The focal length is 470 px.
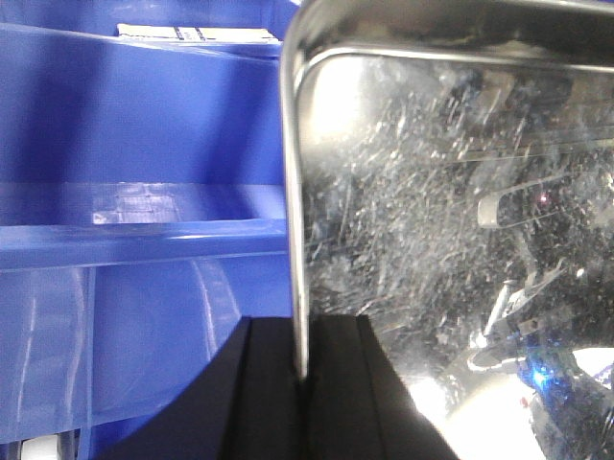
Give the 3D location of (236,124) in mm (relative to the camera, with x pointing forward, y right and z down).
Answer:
(554, -70, -100)

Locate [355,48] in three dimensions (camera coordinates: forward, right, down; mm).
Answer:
(150, 19, -51)

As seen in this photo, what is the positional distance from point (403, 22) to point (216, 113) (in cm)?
40.9

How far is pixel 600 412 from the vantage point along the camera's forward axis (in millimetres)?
205

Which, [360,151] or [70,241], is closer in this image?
[360,151]

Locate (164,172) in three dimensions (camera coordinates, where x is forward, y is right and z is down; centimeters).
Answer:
(55.3, -15.3, -4.2)

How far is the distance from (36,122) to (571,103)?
457 mm

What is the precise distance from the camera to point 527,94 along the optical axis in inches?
6.80

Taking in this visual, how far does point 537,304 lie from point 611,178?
0.058m

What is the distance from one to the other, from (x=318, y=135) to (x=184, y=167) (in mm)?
434

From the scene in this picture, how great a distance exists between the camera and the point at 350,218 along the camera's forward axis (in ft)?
0.505

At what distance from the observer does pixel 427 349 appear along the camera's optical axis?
166 millimetres

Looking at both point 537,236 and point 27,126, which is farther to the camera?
point 27,126

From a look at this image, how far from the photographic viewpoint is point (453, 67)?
16.2 centimetres

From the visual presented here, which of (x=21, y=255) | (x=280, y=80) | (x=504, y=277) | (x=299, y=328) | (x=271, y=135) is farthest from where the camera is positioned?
(x=271, y=135)

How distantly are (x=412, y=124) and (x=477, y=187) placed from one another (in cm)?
3.5

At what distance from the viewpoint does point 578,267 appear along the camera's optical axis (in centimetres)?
19.4

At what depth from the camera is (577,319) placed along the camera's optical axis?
194mm

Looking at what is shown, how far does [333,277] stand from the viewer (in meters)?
0.154

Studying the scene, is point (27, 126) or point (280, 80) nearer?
point (280, 80)

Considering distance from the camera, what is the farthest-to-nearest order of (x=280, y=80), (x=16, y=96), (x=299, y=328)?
(x=16, y=96) → (x=280, y=80) → (x=299, y=328)

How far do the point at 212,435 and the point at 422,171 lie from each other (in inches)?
4.60

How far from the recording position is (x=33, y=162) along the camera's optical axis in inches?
19.33
